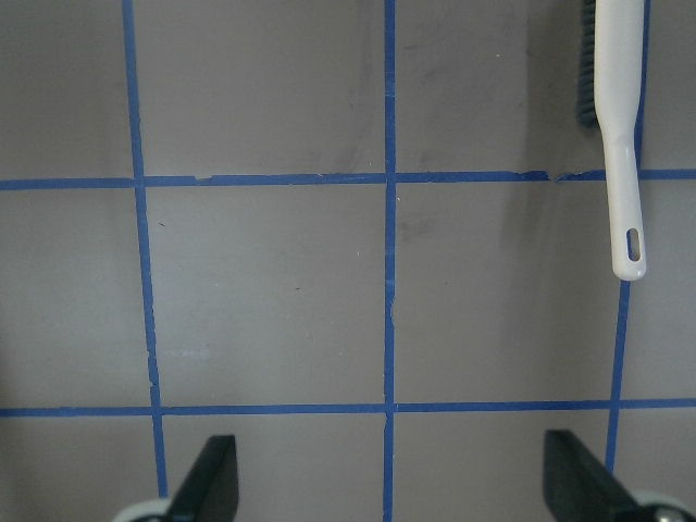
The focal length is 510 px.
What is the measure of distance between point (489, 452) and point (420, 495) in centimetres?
8.9

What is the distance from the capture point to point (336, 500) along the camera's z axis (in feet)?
1.806

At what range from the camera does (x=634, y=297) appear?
51.0cm

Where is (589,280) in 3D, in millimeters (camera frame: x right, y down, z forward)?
(241, 17, 507)

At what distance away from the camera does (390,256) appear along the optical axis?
0.503 metres

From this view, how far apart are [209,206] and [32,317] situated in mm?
218

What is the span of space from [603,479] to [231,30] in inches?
18.43

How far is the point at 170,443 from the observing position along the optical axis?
0.538 metres

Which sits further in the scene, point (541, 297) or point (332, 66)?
point (541, 297)

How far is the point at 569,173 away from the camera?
19.21 inches

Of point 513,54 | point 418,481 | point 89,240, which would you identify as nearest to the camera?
point 513,54

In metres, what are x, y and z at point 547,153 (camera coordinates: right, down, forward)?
(0.190, -0.105, 0.485)

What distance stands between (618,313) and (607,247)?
0.070 m

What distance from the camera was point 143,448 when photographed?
1.770ft

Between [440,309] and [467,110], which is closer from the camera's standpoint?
[467,110]

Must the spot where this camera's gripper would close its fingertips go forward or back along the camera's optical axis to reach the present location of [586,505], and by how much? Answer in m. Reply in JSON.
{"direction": "back", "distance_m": 0.041}

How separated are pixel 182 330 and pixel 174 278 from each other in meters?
0.054

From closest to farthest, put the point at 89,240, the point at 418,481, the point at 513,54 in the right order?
the point at 513,54 → the point at 89,240 → the point at 418,481

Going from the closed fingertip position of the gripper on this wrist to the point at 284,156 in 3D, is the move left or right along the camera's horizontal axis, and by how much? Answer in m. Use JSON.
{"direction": "left", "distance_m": 0.075}

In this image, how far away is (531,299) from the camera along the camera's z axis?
51.0 cm

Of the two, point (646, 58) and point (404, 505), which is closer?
point (646, 58)

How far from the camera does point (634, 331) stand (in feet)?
1.693

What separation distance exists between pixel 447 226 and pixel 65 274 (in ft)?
1.260

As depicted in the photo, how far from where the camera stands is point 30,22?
463 mm

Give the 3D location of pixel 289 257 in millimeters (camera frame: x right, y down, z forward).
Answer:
(-59, -6, 503)

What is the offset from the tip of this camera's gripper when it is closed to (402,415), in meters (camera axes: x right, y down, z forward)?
(0.044, 0.104, 0.372)

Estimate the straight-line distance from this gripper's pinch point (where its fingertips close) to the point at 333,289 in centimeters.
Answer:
35.1
